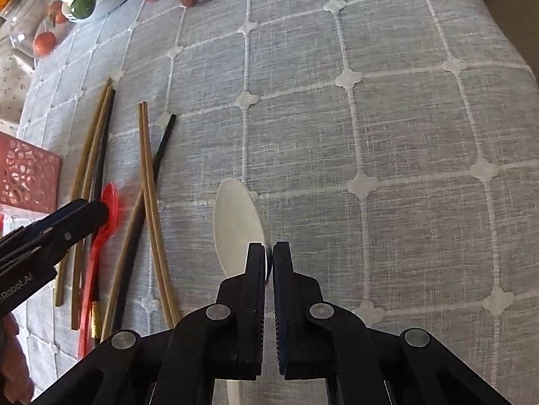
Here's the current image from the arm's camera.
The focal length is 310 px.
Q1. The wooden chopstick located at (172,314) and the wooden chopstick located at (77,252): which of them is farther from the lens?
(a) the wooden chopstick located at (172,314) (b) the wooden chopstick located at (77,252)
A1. (b)

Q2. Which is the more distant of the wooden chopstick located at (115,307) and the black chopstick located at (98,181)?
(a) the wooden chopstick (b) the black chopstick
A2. (b)

